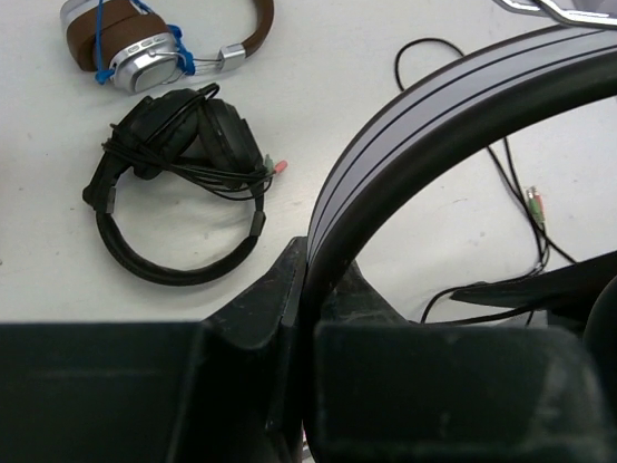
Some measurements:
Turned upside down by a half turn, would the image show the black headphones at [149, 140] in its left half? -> No
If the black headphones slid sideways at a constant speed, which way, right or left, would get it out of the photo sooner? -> Left
